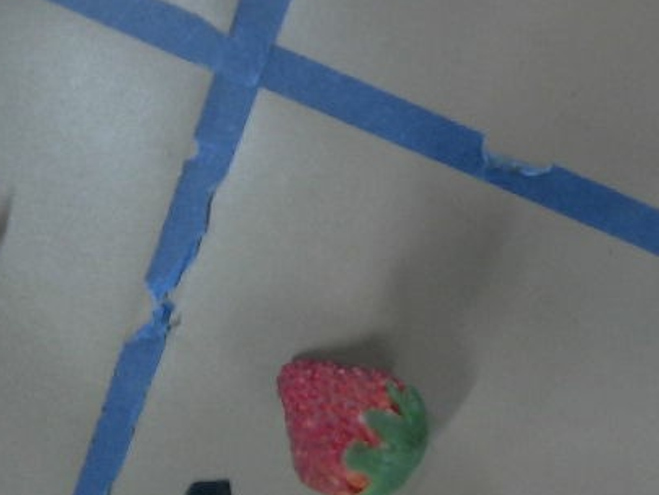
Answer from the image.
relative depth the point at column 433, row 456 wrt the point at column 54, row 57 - 2.9 centimeters
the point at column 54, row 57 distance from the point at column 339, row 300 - 8.3 centimeters
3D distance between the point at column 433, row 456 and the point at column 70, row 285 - 10.0 centimeters
